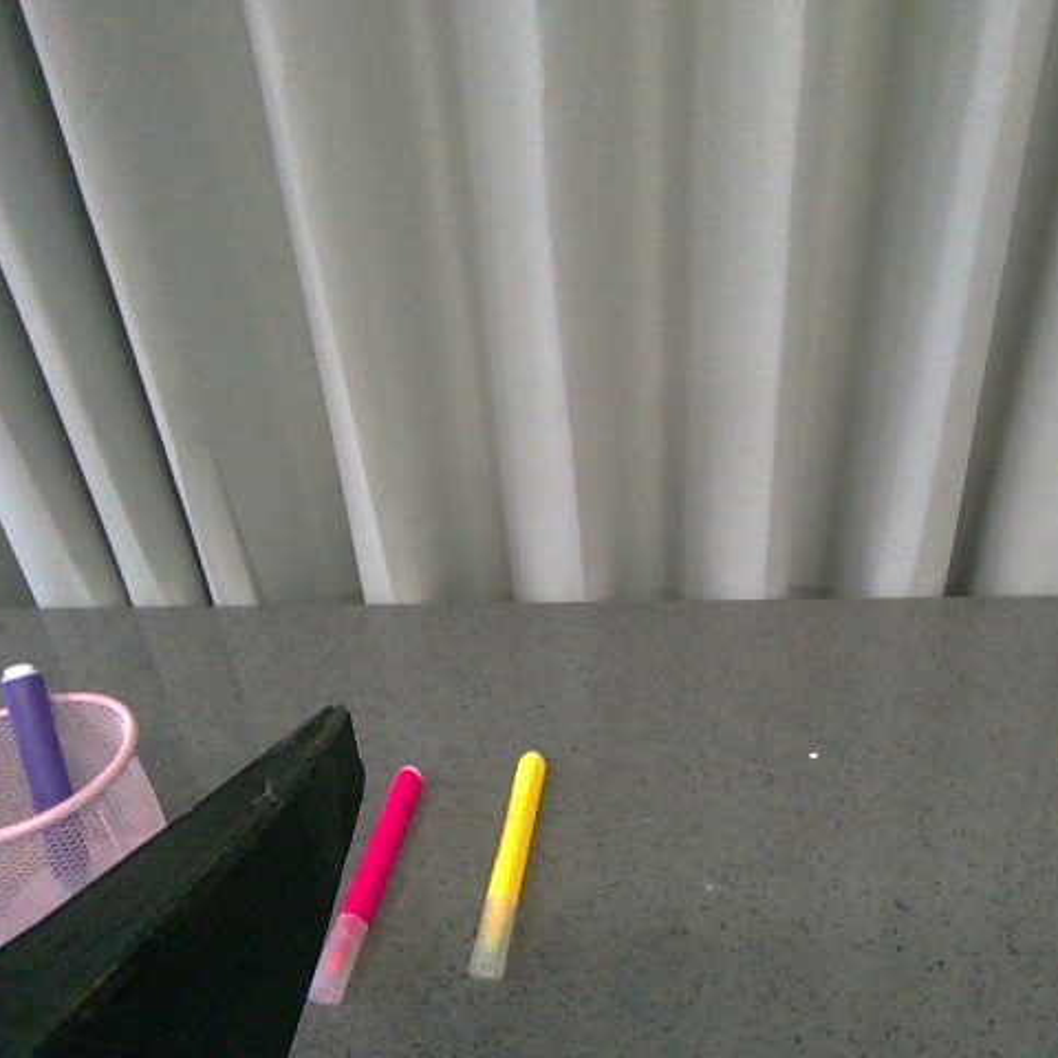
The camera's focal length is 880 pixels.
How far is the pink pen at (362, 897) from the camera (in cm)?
44.7
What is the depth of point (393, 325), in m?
0.58
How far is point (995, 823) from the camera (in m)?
0.46
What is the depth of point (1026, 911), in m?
0.41
